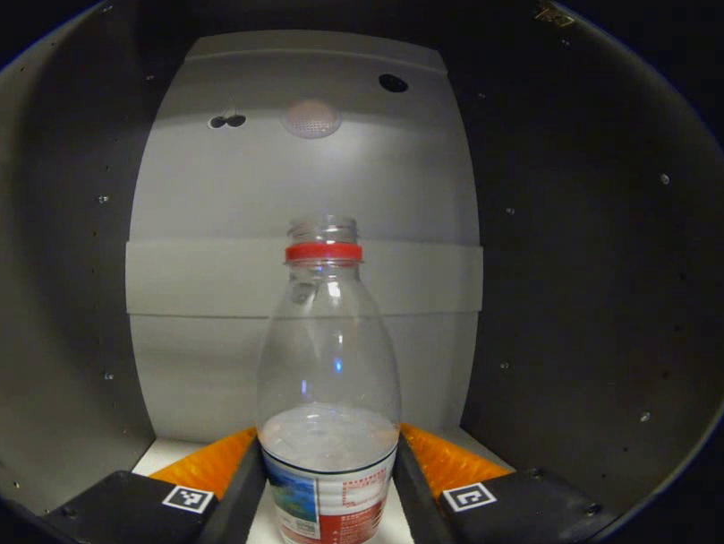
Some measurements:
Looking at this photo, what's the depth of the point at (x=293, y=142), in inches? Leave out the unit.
9.1

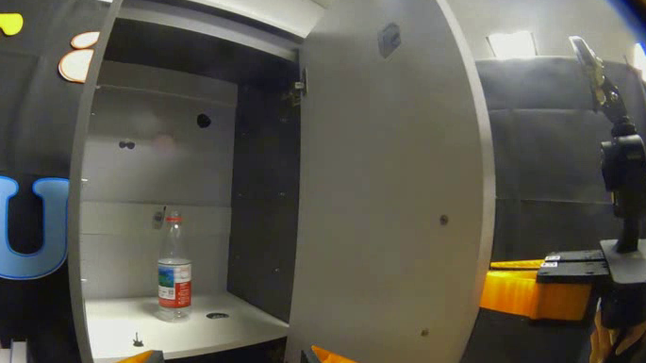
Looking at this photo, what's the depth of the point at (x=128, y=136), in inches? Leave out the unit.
20.8

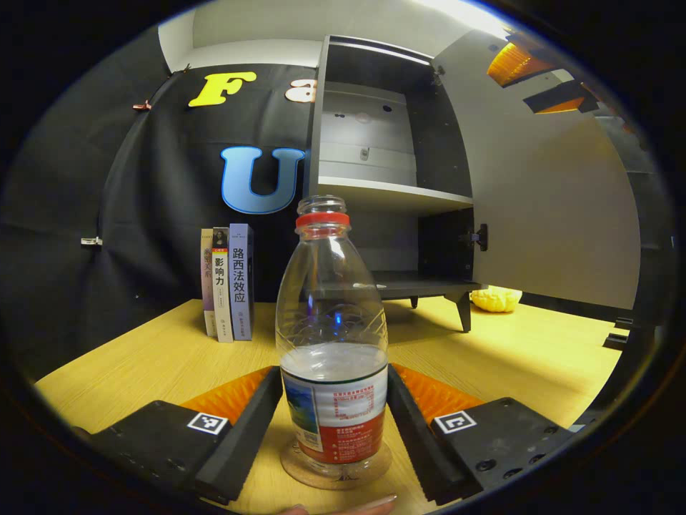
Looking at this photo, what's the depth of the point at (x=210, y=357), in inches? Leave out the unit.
12.6

